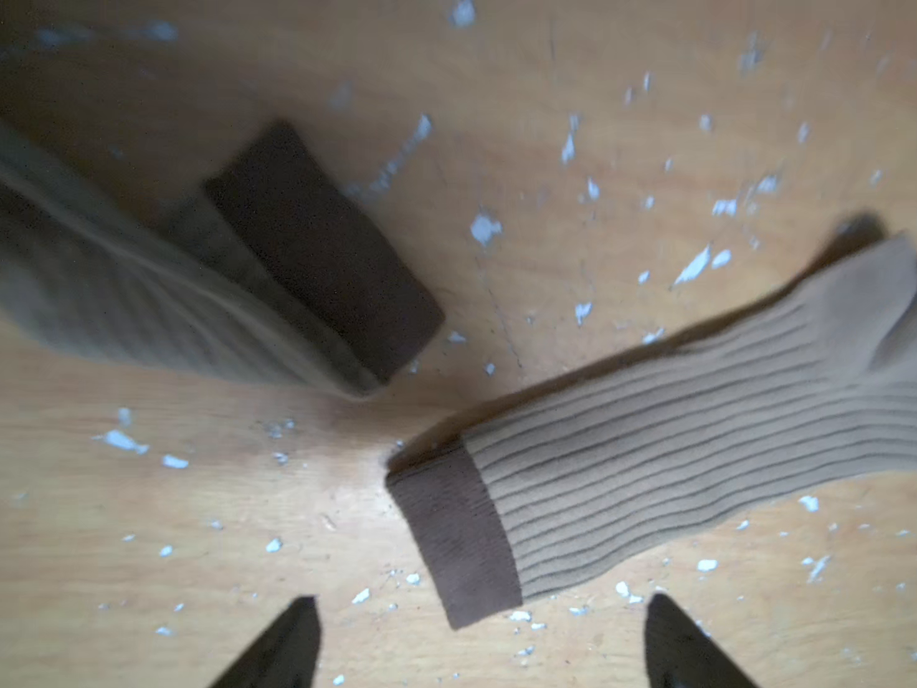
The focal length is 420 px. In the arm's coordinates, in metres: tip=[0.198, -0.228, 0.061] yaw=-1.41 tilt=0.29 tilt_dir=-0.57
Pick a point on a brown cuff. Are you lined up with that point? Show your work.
Brown cuff: pixel (438, 492)
Where the gripper would land: (436, 493)
Offset right in the picture ≈ 0.001 m
Offset up in the picture ≈ 0.000 m
Picture right, in the arm's axes = (cos(yaw), sin(yaw)) = (cos(-1.41), sin(-1.41)) = (0.160, -0.987)
Picture up, in the arm's axes = (-sin(yaw), cos(yaw)) = (0.987, 0.160)
Move = offset right * picture right + offset up * picture up = 0.001 * (0.160, -0.987) + 0.000 * (0.987, 0.160) = (0.000, -0.001) m
New position = tip + move = (0.198, -0.228) + (0.000, -0.001) = (0.198, -0.229) m
Distance to move = sqrt(0.000^2 + (-0.001)^2) = 0.001 m
Lined up (within 0.02 m)? 0.001 < 0.02, so yes
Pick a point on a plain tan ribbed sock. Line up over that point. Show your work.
Plain tan ribbed sock: pixel (895, 367)
Where the gripper would land: (436, 493)
Offset right in the picture ≈ 0.182 m
Offset up in the picture ≈ 0.033 m
Picture right, in the arm's axes = (cos(yaw), sin(yaw)) = (cos(-1.41), sin(-1.41)) = (0.160, -0.987)
Picture up, in the arm's axes = (-sin(yaw), cos(yaw)) = (0.987, 0.160)
Move = offset right * picture right + offset up * picture up = 0.182 * (0.160, -0.987) + 0.033 * (0.987, 0.160) = (0.062, -0.174) m
New position = tip + move = (0.198, -0.228) + (0.062, -0.174) = (0.260, -0.402) m
Distance to move = sqrt(0.062^2 + (-0.174)^2) = 0.185 m
Lined up to begin with (within 0.02 m)? 0.185 >= 0.02, so no
